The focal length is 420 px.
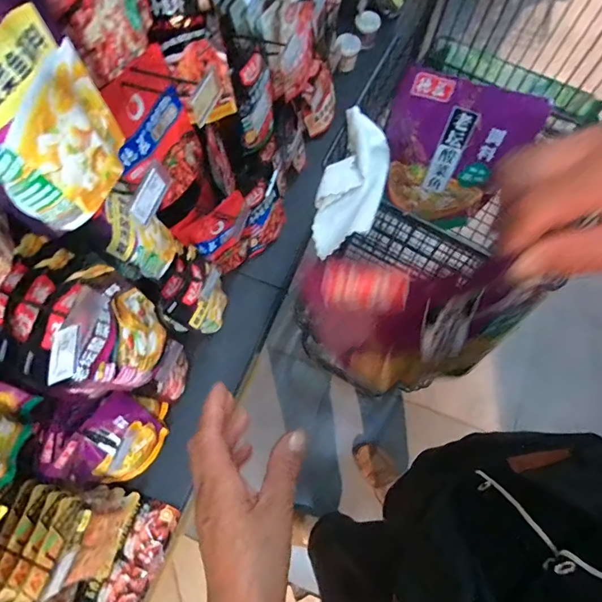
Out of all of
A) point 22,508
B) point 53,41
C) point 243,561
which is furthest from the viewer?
point 22,508

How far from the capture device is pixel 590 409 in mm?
1234

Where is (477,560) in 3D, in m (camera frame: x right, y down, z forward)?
(0.130, 0.190, 0.304)

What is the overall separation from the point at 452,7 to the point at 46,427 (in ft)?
3.818

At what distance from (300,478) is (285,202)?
0.877 metres

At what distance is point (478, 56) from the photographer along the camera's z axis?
0.892 m

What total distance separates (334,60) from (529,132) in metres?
0.961

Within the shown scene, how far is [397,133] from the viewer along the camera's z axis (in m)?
0.607

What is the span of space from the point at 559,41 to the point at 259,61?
0.594 meters

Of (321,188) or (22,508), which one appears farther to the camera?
(22,508)

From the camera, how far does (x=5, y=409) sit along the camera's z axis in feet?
2.119

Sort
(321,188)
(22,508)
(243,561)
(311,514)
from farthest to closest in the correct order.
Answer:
1. (311,514)
2. (22,508)
3. (321,188)
4. (243,561)

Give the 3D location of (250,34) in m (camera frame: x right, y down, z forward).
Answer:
(-0.117, -0.625, 0.974)

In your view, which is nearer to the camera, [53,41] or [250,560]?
[250,560]

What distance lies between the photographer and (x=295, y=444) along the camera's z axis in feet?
1.014

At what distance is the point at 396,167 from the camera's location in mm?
655

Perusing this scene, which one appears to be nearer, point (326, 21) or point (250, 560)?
point (250, 560)

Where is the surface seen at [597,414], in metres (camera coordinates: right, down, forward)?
(0.875, 0.335, 1.225)

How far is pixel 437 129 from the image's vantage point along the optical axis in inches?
23.22

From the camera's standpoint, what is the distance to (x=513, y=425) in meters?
1.305

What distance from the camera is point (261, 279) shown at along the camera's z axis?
129.3cm

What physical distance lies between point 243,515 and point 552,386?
126.4 cm

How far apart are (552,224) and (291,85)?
3.426 ft
